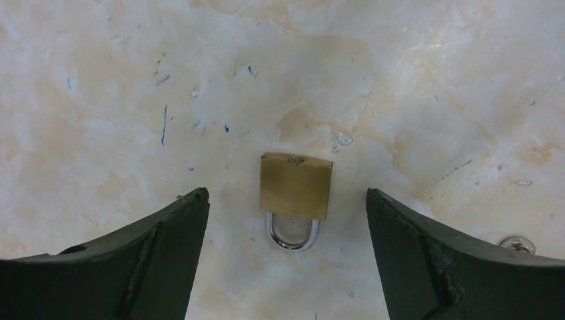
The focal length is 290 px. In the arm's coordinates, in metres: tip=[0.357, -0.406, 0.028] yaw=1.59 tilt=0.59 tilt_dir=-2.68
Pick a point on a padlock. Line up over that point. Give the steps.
Padlock: pixel (295, 175)
Spot straight below the gripper: (288, 195)
Gap right in the picture ≈ 0.003 m
Gap up in the picture ≈ 0.011 m
Picture right, in the arm's axes = (cos(yaw), sin(yaw)) = (cos(1.59), sin(1.59)) = (-0.019, 1.000)
Picture up, in the arm's axes = (-sin(yaw), cos(yaw)) = (-1.000, -0.019)
Move = gap right × picture right + gap up × picture up = 0.003 × (-0.019, 1.000) + 0.011 × (-1.000, -0.019) = (-0.011, 0.003) m
New position = tip + move = (0.357, -0.406) + (-0.011, 0.003) = (0.346, -0.403) m
Length of the move = √((-0.011)² + 0.003²) = 0.011 m
Lined up before the move (within 0.02 m)? 0.011 < 0.02, so yes
